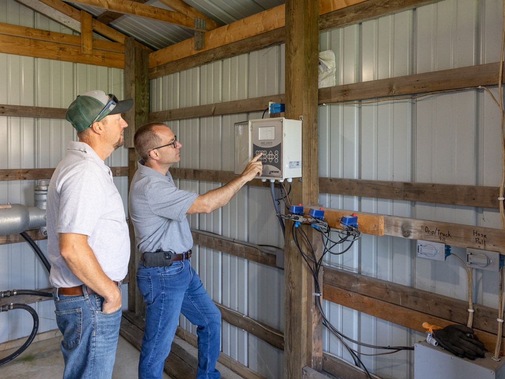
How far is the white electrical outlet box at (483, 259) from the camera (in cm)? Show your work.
Endpoints: (466, 257), (500, 262)
Actual size ≈ 15.0 cm
Apparent size = √((500 − 466)² + (262 − 257)²) = 34 px
Focal length ≈ 440 px
Depth = focal length × actual size ÷ apparent size = 440 × 15.0 ÷ 34 = 194.1 cm
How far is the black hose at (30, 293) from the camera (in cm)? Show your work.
Endpoints: (14, 292), (52, 294)
Actual size ≈ 33.4 cm
Apparent size = √((52 − 14)² + (294 − 292)²) = 38 px
Depth = focal length × actual size ÷ apparent size = 440 × 33.4 ÷ 38 = 386.7 cm
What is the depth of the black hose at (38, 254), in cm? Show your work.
Endpoints: (22, 231), (50, 269)
Actual size ≈ 43.1 cm
Apparent size = √((50 − 22)² + (269 − 231)²) = 47 px
Depth = focal length × actual size ÷ apparent size = 440 × 43.1 ÷ 47 = 403.5 cm
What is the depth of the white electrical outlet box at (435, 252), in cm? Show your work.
Endpoints: (416, 248), (451, 253)
Actual size ≈ 16.8 cm
Apparent size = √((451 − 416)² + (253 − 248)²) = 35 px
Depth = focal length × actual size ÷ apparent size = 440 × 16.8 ÷ 35 = 211.2 cm
